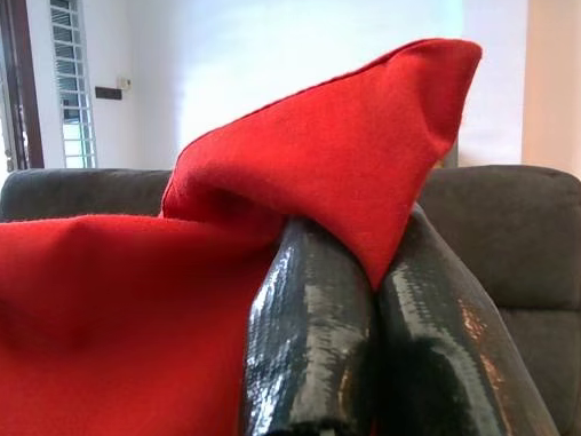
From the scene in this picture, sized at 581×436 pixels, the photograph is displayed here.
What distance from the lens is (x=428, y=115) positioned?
72mm

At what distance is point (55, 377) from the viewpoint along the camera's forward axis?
0.093 m

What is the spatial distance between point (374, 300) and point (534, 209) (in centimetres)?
79.9

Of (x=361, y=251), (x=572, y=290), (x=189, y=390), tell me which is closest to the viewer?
(x=361, y=251)

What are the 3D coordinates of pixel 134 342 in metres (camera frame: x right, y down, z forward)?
(-0.032, 0.025, 0.094)

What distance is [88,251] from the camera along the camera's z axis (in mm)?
92

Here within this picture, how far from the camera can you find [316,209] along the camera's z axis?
67 mm

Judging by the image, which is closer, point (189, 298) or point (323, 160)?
point (323, 160)

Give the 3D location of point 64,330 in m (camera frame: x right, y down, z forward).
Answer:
(-0.047, 0.023, 0.095)

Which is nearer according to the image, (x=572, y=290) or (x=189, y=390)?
(x=189, y=390)

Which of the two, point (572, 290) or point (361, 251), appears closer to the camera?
point (361, 251)

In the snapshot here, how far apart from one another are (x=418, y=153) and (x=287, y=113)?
23mm

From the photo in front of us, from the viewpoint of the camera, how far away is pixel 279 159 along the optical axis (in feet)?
0.243

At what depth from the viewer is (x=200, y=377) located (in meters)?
0.086

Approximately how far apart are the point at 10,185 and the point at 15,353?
1280 mm

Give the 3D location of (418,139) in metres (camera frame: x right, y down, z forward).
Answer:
(0.019, -0.012, 0.070)

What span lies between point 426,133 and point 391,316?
0.097ft

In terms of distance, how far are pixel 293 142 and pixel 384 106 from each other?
15mm

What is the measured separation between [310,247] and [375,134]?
0.022m

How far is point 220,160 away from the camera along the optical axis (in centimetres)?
8.4

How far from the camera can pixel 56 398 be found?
0.090 metres

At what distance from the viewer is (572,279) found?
748 mm

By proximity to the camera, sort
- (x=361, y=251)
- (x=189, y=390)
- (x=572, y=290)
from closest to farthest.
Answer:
(x=361, y=251) → (x=189, y=390) → (x=572, y=290)
